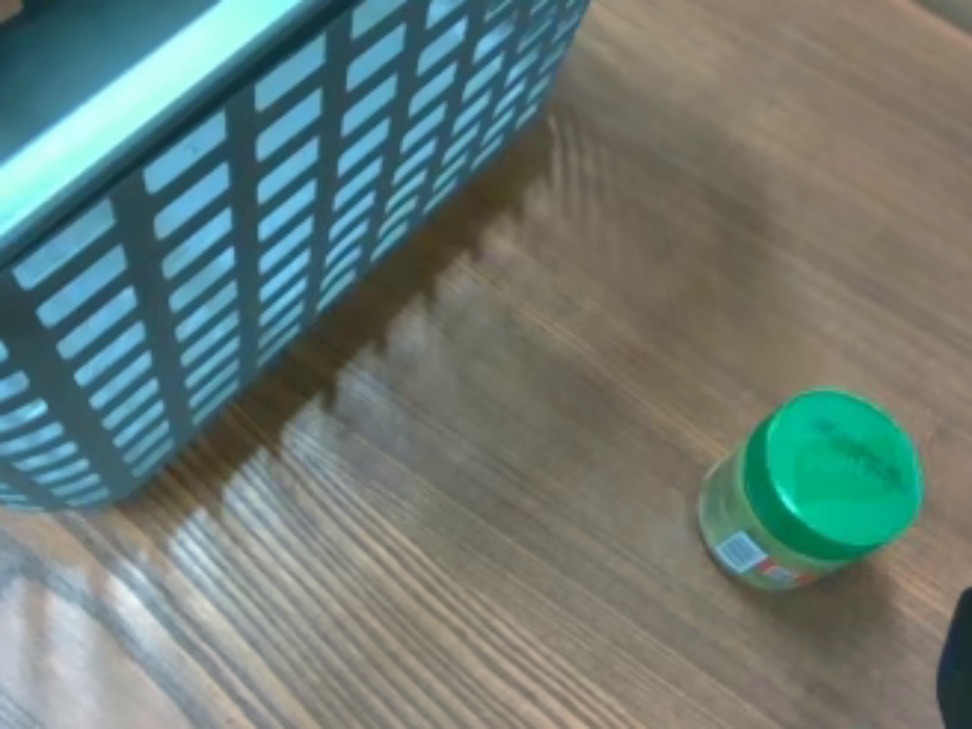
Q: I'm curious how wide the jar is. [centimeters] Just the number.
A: 6.3
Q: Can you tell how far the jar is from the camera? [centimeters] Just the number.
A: 37.4
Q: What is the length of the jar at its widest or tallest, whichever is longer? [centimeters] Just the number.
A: 9.8
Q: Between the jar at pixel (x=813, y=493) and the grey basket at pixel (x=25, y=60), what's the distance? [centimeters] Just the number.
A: 44.0
